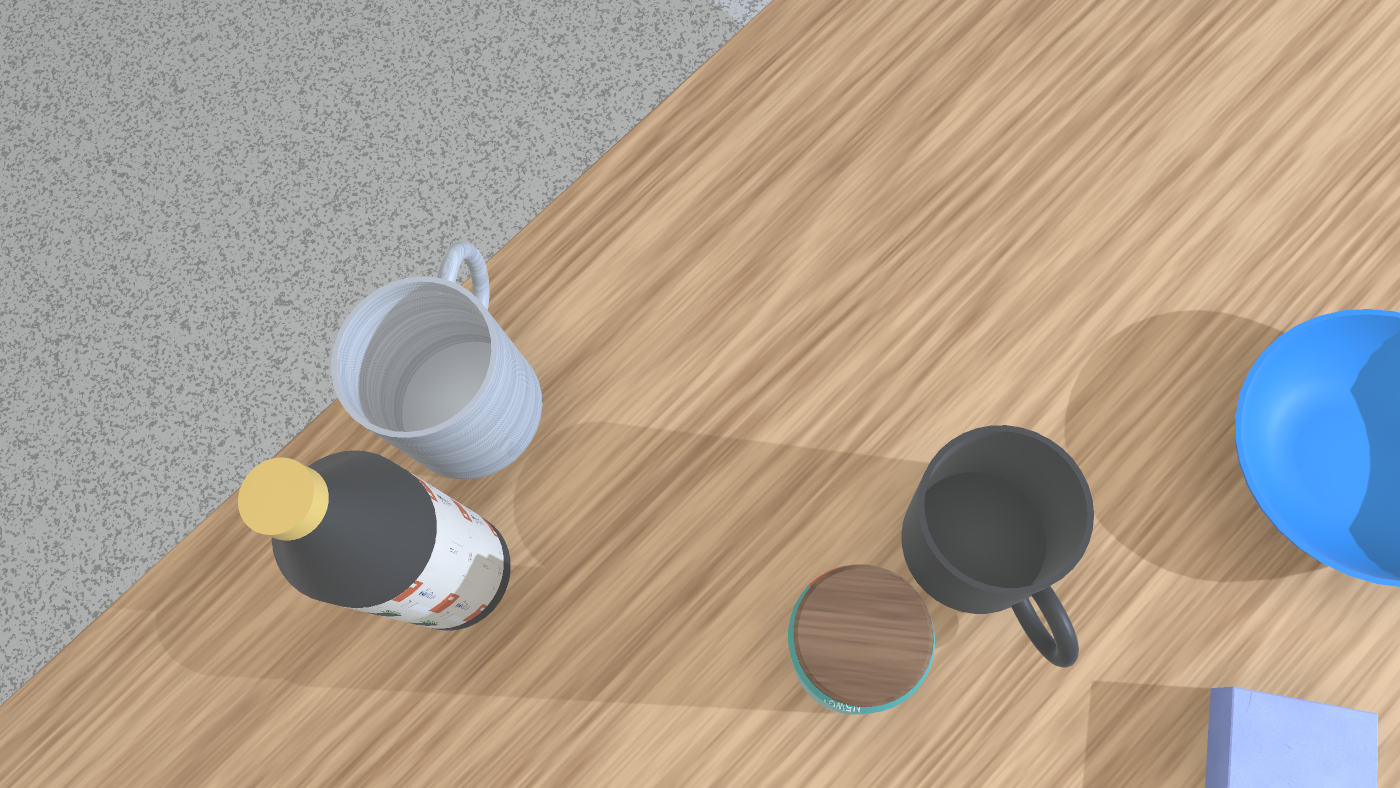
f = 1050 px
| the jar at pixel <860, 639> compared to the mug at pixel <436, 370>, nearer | The jar. |
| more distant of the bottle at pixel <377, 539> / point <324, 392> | Point <324, 392>. |
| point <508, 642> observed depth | 0.59 m. |
